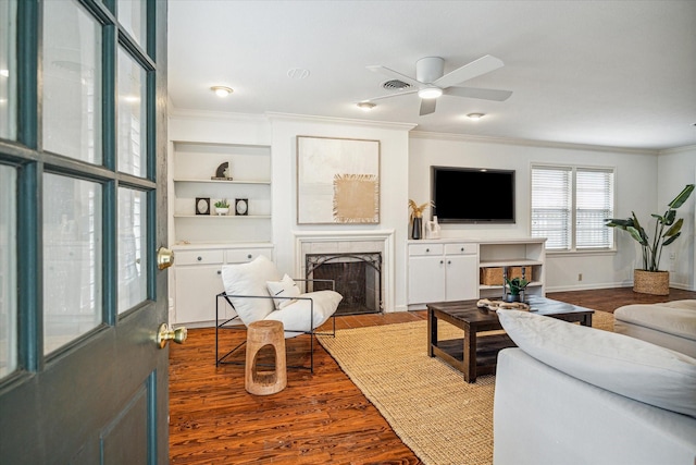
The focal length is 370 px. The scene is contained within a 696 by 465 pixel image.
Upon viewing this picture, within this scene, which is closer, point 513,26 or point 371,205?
point 513,26

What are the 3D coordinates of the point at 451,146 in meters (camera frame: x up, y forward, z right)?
(1.28, 5.51, 1.54)

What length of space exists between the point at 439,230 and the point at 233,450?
411 centimetres

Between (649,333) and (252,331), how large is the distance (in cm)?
272

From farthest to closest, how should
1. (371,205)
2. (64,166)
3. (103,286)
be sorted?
(371,205) → (103,286) → (64,166)

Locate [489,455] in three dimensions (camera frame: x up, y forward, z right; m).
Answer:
(-1.07, 1.78, 0.68)

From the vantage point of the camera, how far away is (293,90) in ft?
11.6

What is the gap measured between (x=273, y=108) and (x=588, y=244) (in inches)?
222

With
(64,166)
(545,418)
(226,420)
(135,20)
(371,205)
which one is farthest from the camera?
(371,205)

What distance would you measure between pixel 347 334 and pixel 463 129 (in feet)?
10.6

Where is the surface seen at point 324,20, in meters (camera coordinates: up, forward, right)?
(1.32, 2.30, -0.15)

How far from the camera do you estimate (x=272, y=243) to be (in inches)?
171

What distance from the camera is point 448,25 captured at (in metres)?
2.36

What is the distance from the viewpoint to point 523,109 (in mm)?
4168

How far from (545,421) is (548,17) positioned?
2.29 metres

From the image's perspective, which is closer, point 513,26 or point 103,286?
point 103,286

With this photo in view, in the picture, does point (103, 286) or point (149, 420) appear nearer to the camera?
point (103, 286)

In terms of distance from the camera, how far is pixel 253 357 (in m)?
2.54

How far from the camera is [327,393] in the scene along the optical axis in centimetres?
248

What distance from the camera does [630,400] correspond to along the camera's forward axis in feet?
3.51

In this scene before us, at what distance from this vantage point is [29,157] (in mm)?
460

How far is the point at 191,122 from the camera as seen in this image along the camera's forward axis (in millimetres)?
4250

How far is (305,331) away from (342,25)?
218 centimetres
